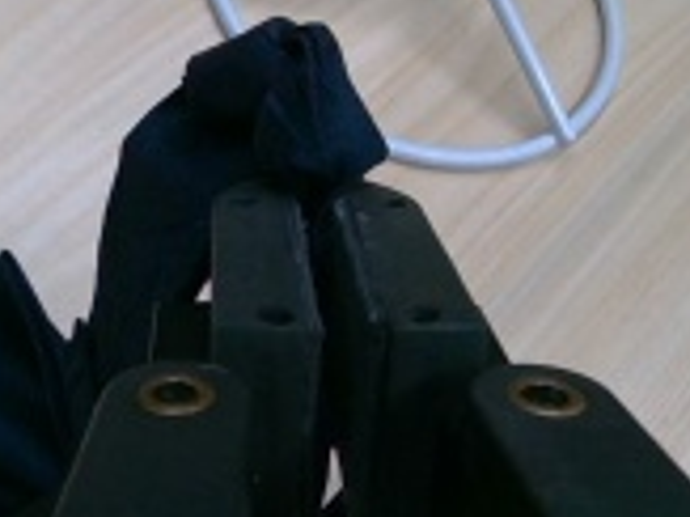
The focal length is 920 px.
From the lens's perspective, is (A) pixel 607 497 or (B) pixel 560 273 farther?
(B) pixel 560 273

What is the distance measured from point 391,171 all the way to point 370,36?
0.047 meters

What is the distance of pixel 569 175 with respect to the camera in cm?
27.9

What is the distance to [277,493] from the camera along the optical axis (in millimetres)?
85

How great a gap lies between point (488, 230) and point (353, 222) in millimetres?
165

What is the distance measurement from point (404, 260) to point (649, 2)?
0.267m

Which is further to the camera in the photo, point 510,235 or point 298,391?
point 510,235

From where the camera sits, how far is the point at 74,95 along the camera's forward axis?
0.237m

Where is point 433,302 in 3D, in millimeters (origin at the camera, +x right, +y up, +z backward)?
(8, -4, -86)

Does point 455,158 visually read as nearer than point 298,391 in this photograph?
No

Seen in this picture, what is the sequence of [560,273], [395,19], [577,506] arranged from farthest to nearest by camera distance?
[395,19]
[560,273]
[577,506]

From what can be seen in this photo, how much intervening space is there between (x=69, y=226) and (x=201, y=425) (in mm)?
162

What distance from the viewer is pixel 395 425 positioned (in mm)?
84

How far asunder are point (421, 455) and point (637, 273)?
7.94 inches

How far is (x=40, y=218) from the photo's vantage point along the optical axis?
0.718ft

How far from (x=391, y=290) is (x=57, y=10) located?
0.636 feet

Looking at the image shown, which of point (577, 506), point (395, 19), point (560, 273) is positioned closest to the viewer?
point (577, 506)

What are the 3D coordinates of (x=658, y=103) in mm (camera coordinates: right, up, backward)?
(99, 49, -305)

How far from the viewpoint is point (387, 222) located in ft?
0.331

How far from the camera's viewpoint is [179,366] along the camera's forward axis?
0.077 meters

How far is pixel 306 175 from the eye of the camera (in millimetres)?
112

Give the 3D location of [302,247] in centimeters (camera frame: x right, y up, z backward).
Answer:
(-0.5, 0.1, -9.7)

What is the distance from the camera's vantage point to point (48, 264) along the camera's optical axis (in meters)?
0.214
